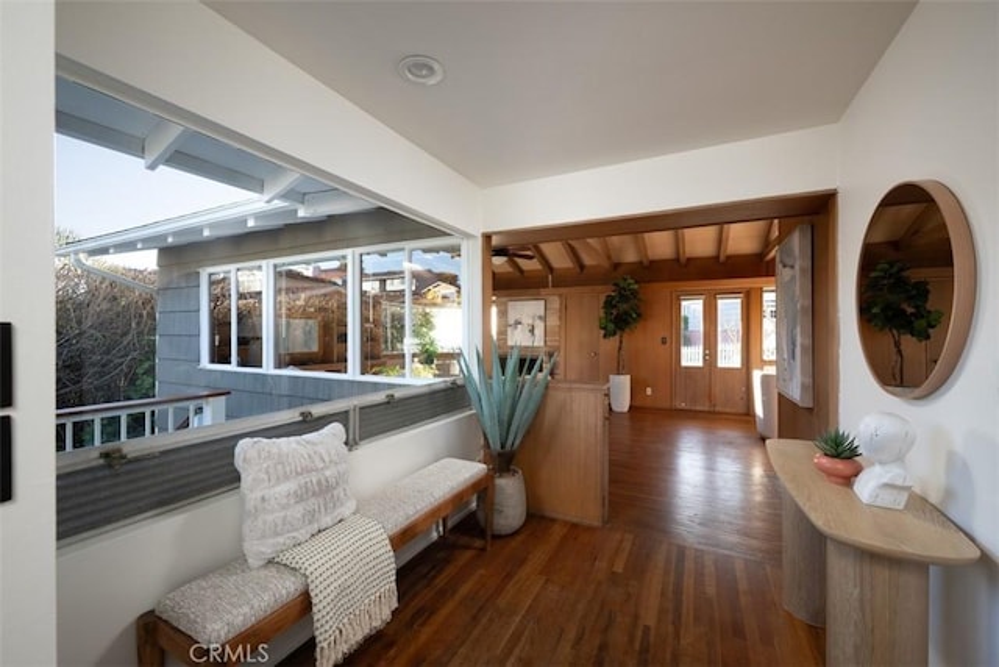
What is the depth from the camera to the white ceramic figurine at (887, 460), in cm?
131.6
